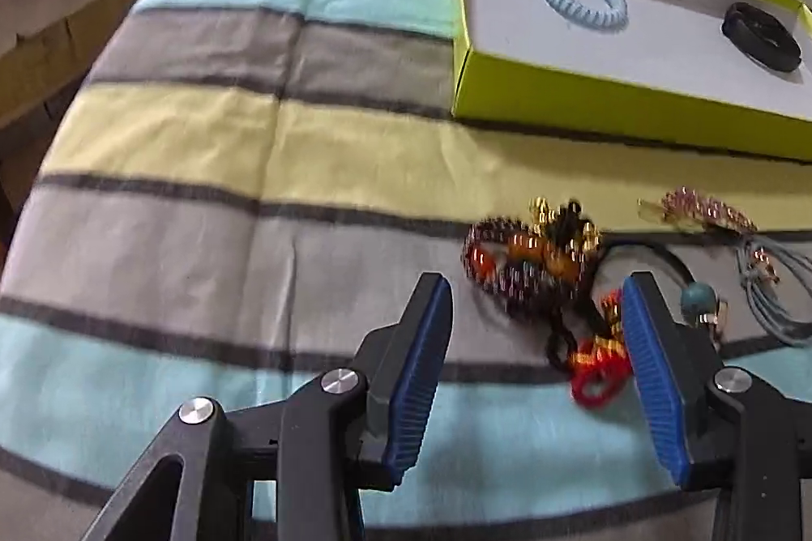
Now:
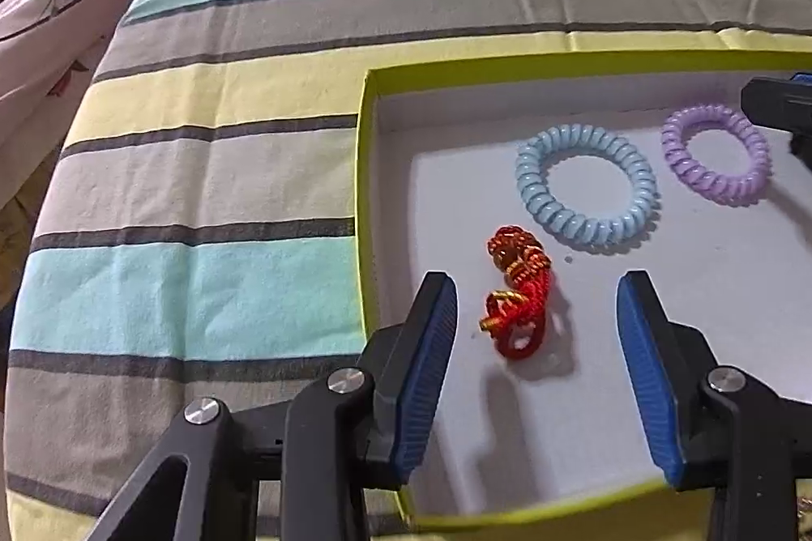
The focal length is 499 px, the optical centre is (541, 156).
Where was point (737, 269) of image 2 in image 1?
[674, 65]
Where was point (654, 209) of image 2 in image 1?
[623, 23]
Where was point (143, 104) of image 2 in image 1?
out of view
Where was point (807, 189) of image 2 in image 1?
[731, 52]
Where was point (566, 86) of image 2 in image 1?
out of view
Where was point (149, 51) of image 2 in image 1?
out of view
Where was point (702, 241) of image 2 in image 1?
[652, 46]
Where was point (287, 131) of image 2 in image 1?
out of view
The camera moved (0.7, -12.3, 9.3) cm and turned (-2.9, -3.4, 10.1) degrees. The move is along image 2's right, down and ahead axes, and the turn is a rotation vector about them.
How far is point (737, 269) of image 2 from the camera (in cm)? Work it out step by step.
Same point in image 1: (674, 65)
Lens distortion: too large to triangulate
Estimated depth ≈ 17.6 cm
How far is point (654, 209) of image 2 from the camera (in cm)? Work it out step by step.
Same point in image 1: (623, 23)
Lens distortion: small
Without the rotation = (623, 23) rotated by (2.9, 3.4, -10.1) degrees = (627, -21)
Shift in y = -21 - 209 = -230 px
Pixels from centre = -21 - 156 = -177 px
Depth = (focal length · move down - pixels from centre · move ahead) / shift = (499 · (-12.3) - (-177) · 9.3) / (-230) = (-6137.7 - (-1646.1)) / (-230) = -4491.6 / (-230) = 19.5 cm
